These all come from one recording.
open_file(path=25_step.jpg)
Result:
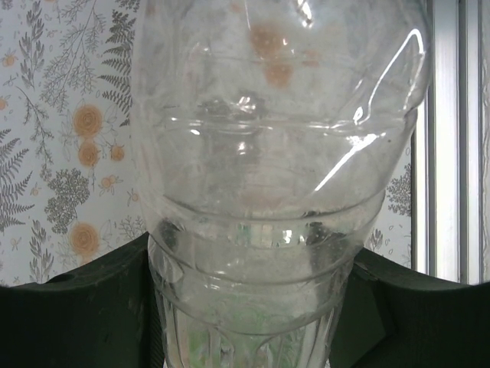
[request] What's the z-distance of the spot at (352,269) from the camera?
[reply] 86 millimeters.
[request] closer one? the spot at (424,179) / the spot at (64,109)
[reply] The spot at (424,179).
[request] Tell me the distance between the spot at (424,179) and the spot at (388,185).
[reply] 36 millimeters.
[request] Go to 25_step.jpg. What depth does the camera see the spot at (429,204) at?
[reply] 306 millimeters.
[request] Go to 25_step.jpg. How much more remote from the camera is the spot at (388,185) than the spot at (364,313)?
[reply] 233 millimeters.
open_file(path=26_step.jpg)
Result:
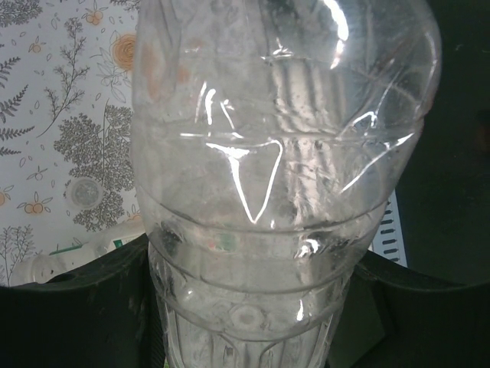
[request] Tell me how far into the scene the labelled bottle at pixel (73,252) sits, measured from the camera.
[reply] 257 millimeters.
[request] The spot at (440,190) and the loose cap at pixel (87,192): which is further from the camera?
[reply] The spot at (440,190).
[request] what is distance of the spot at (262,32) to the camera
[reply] 316 millimeters.
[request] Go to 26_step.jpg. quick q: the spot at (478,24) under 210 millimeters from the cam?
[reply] No.
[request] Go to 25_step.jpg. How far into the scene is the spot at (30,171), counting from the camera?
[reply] 384 millimeters.
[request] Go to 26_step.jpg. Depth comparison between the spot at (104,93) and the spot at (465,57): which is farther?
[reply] The spot at (465,57).
